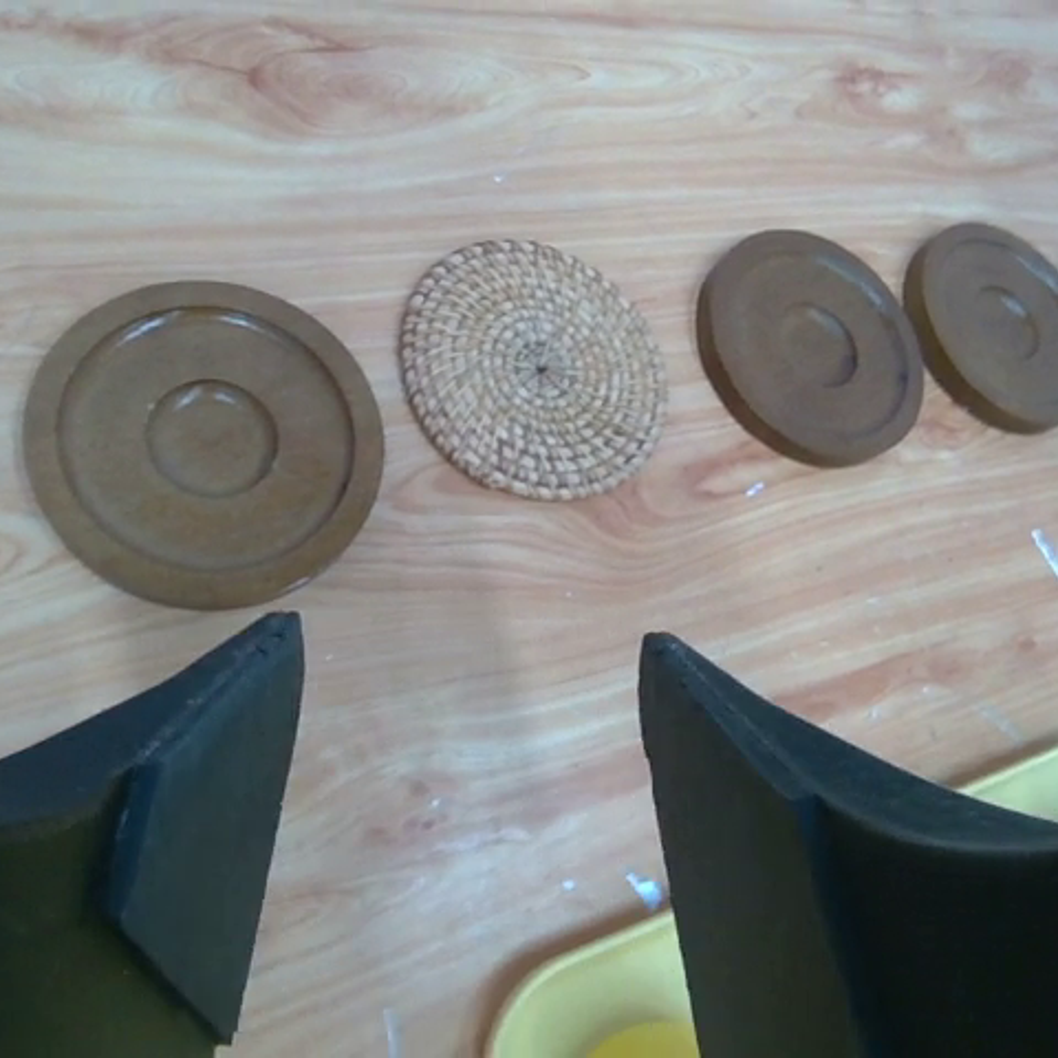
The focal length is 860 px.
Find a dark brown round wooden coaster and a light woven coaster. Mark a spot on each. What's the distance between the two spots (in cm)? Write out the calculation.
Dark brown round wooden coaster: at (1003, 325), depth ≈ 40.9 cm
Light woven coaster: at (534, 369), depth ≈ 32.2 cm
Difference across the image ≈ 23.6 cm
Depth difference = 40.9 - 32.2 = 8.7 cm
Total distance = √(difference across the image² + depth difference²) = √(23.6² + 8.7²) = 25.2 cm
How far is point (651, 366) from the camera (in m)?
0.340
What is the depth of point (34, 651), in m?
0.246
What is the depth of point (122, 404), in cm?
26.7
